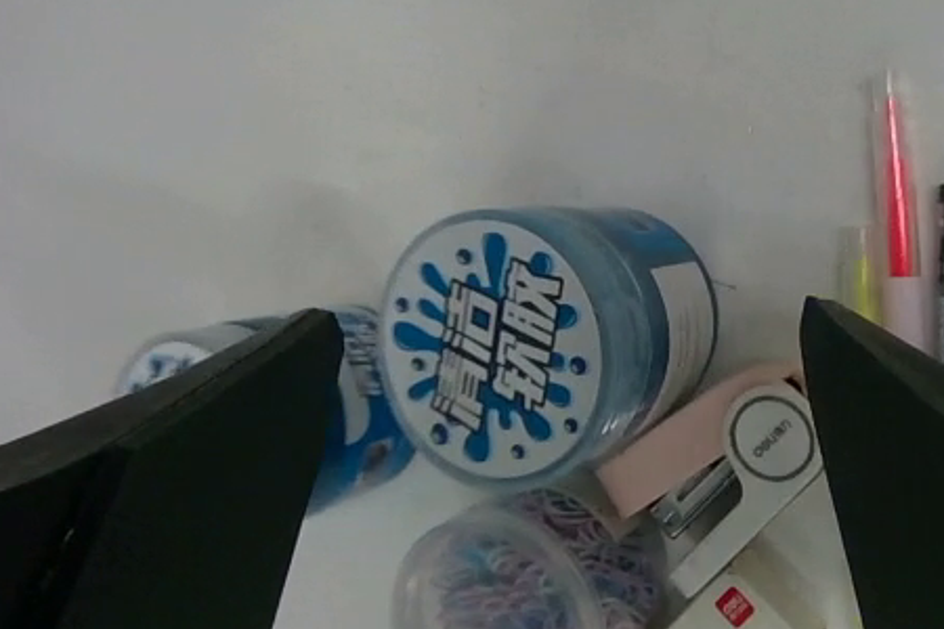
- Compared with the spot now at the image centre, does the pink stapler slip out of the picture later or earlier when the camera turns right?
- Later
- Would a coin placed midway between the blue jar and the pink stapler be on the right of the pink stapler in the photo?
- No
- Calling sorted(objects, key=lambda o: o.y) on pixel coordinates with y pointing down, which is last, the blue jar or the pink stapler?
- The pink stapler
